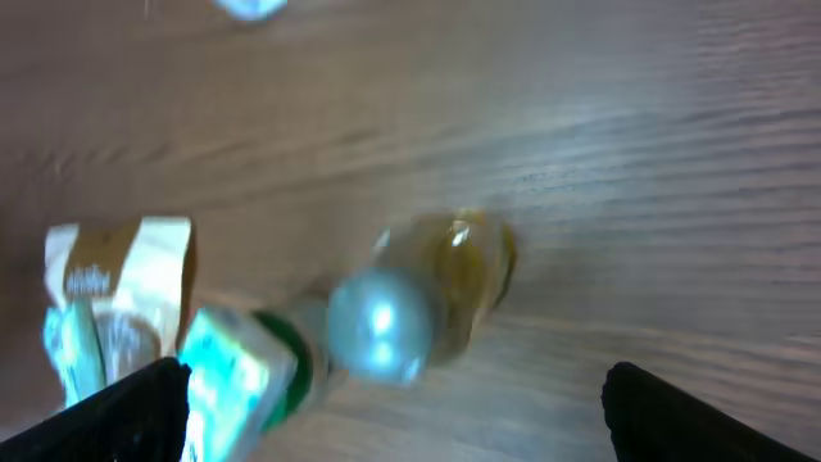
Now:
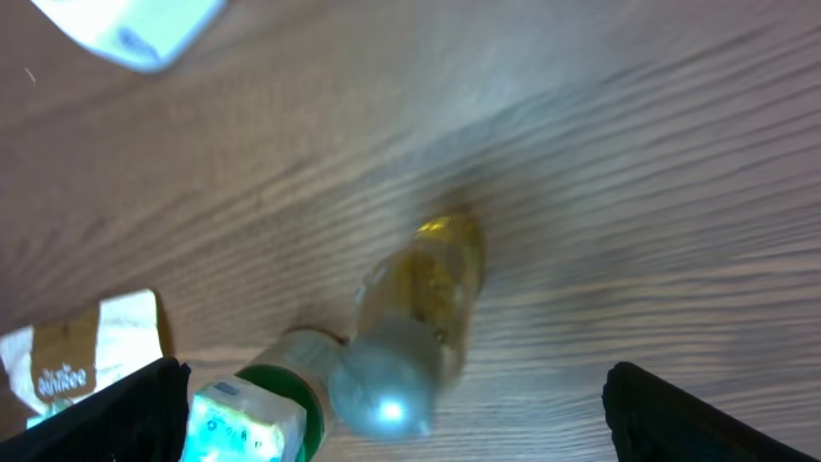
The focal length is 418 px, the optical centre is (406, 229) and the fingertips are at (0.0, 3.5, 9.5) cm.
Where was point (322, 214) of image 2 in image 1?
[367, 188]
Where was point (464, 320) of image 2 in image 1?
[477, 301]
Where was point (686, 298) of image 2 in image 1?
[718, 367]
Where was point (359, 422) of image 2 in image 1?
[349, 351]
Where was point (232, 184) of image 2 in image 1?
[290, 140]
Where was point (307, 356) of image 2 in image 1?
[312, 317]
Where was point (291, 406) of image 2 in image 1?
[285, 350]
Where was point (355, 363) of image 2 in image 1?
[359, 287]
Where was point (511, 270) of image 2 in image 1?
[537, 289]
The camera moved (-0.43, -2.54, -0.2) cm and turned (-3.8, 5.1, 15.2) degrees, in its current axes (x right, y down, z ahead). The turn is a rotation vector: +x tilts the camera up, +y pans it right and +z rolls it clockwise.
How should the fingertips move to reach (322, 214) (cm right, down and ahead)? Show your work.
Match in image 1: (367, 188)
Lens distortion: small
Without the rotation = (367, 188) rotated by (3.8, -5.1, -15.2) degrees = (316, 176)
Disparity in y = 176 - 214 = -38 px
Pixels from centre = 176 - 229 = -53 px
Depth = (focal length × move down - pixels from centre × move ahead) / disparity = (418 × (-2.54) - (-53) × (-0.2)) / (-38) = (-1061.72 - 10.6) / (-38) = -1072.32 / (-38) = 28.2 cm
Right of the camera = (x - centre x) × depth / focal length = (322 - 406) × 28.2 / 418 = -5.7 cm
Down from the camera = (y - centre y) × depth / focal length = (214 - 229) × 28.2 / 418 = -1.0 cm
Offset = (right, down, depth) - fingertips = (-5.7, -1.0, 28.2) - (0.0, 3.5, 9.5) = (-5.7, -4.5, 18.7) cm
Is that point where the fingertips would close? no
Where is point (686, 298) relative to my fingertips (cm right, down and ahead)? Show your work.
Match in image 1: (718, 367)
Lens distortion: small
Without the rotation = (718, 367) rotated by (3.8, -5.1, -15.2) degrees = (680, 255)
Disparity in y = 255 - 298 = -43 px
Pixels from centre = 255 - 229 = 26 px
Depth = (focal length × move down - pixels from centre × move ahead) / disparity = (418 × (-2.54) - 26 × (-0.2)) / (-43) = (-1061.72 - (-5.2)) / (-43) = -1056.52 / (-43) = 24.6 cm
Right of the camera ≈ 16.7 cm
Down from the camera ≈ 4.1 cm
Offset = (right, down, depth) - fingertips = (16.7, 4.1, 24.6) - (0.0, 3.5, 9.5) = (16.7, 0.6, 15.1) cm
Is that point where the fingertips would close? no
